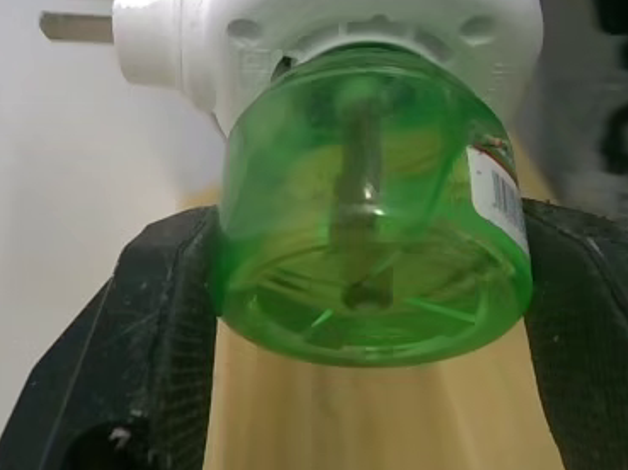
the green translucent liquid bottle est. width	3.9 cm
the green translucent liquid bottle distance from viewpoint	7.8 cm
